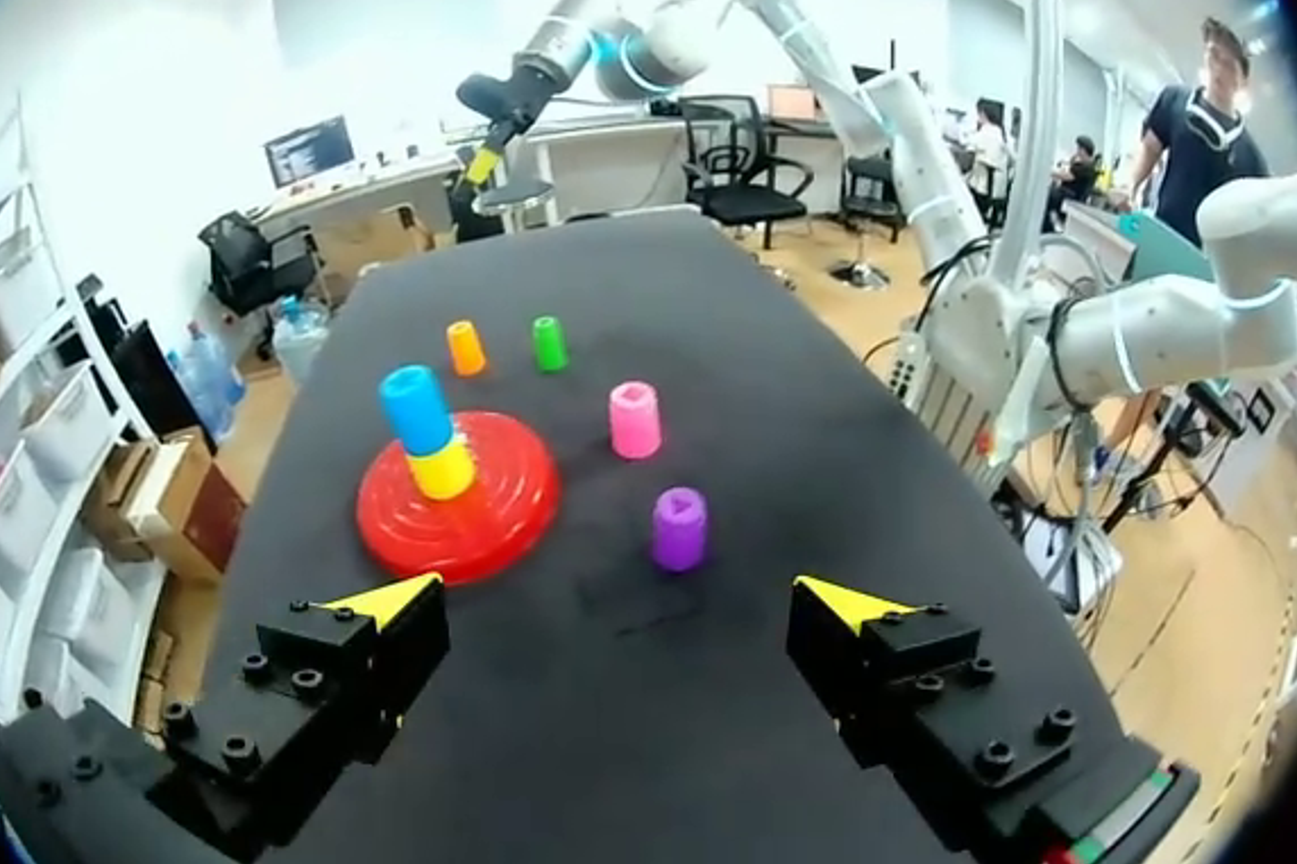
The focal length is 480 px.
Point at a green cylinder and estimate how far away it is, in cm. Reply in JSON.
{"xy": [552, 357], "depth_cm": 51.4}
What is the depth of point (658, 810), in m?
0.191
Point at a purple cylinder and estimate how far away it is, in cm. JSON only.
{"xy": [679, 520], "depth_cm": 29.3}
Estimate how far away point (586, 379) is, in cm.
50.4
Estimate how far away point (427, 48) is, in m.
1.850
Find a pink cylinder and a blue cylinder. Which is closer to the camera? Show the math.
Pink cylinder: at (633, 400), depth ≈ 40.3 cm
Blue cylinder: at (416, 411), depth ≈ 30.5 cm
Comparison: 30.5 < 40.3
Answer: blue cylinder
